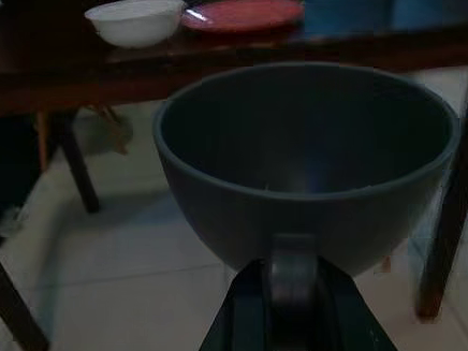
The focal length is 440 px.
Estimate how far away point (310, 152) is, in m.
0.17
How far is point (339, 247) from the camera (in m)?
0.11
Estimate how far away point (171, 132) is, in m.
0.13
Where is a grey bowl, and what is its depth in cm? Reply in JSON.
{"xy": [305, 161], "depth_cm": 17.2}
